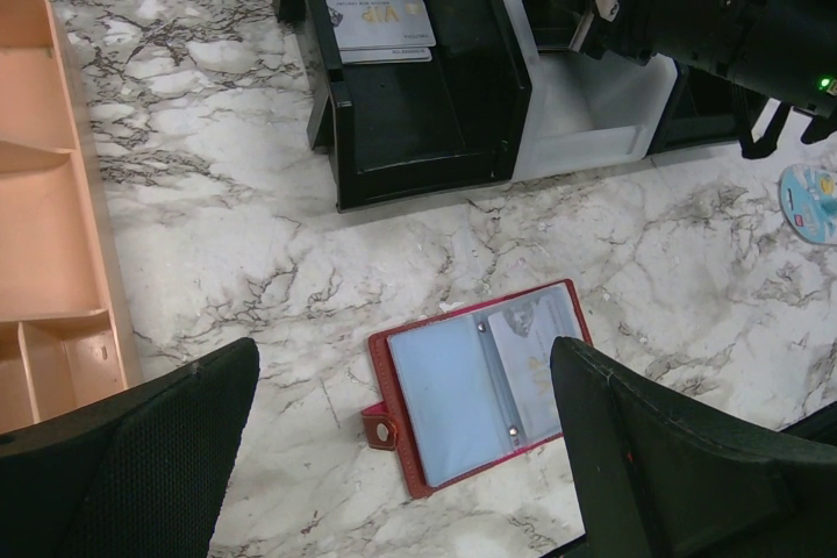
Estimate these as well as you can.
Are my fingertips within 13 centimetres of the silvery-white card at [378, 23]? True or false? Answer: False
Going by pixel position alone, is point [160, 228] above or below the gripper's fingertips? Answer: Above.
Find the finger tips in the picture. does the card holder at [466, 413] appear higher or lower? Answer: Lower.
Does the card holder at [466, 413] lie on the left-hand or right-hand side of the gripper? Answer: right
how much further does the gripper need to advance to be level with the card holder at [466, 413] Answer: Roughly 0.060 metres.
